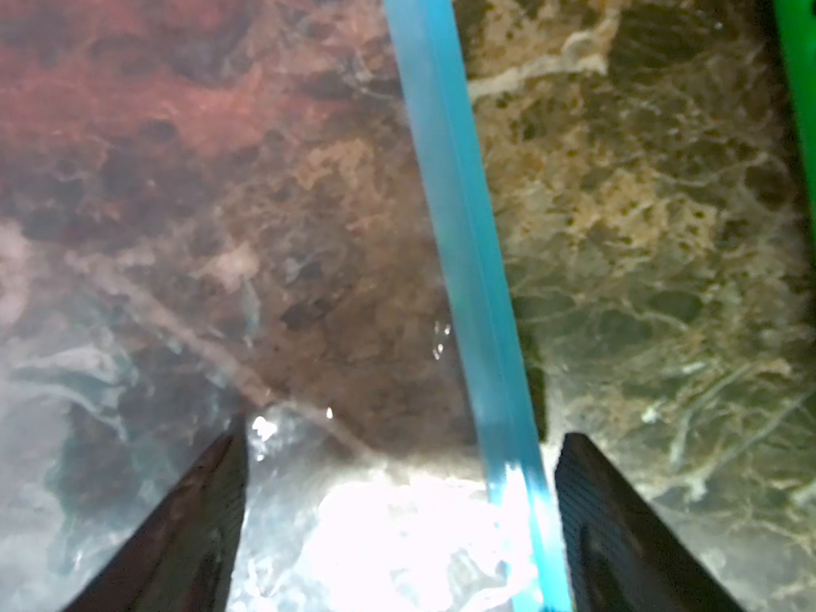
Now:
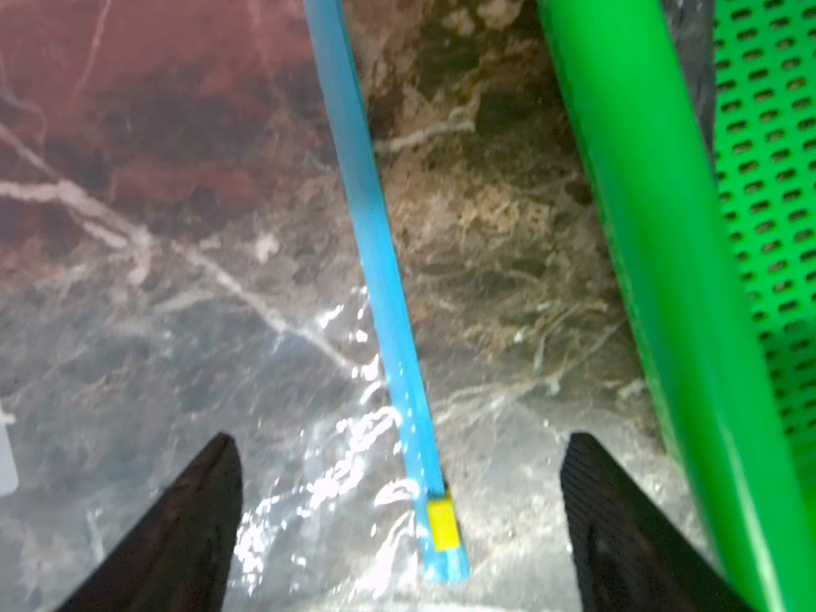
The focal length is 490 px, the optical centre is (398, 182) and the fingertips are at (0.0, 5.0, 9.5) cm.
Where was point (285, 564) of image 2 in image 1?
out of view
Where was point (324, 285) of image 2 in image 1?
[337, 331]
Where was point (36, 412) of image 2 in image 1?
out of view
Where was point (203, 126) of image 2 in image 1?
[118, 44]
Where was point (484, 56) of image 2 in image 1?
out of view
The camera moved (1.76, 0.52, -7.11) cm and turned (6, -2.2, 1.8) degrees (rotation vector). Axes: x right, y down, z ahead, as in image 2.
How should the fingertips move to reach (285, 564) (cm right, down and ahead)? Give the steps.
Match in image 1: out of view, so can't triangulate
Estimated depth ≈ 16.5 cm
Right of the camera ≈ -3.8 cm
Down from the camera ≈ 12.1 cm
From the fingertips = (right, down, depth) - fingertips = (-3.8, 12.1, 16.5) - (0.0, 5.0, 9.5) = (-3.8, 7.1, 7.0) cm
Is that point where the fingertips would close? no
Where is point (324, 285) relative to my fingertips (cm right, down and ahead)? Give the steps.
Match in image 1: (337, 331)
Lens distortion: small
With the camera's turn undone = (337, 331) rotated by (-6, 2.2, -1.8) degrees = (360, 390)
Shift in y = 390 - 285 = 105 px
Pixels from centre = 390 - 182 = 208 px
Depth = (focal length · move down - pixels from centre · move ahead) / shift = (490 · 0.52 - 208 · (-7.11)) / 105 = (254.8 - (-1478.88)) / 105 = 1733.68 / 105 = 16.5 cm
Right of the camera ≈ -2.5 cm
Down from the camera ≈ 3.3 cm
From the fingertips = (right, down, depth) - fingertips = (-2.5, 3.3, 16.5) - (0.0, 5.0, 9.5) = (-2.5, -1.7, 7.0) cm
Is that point where the fingertips would close? no
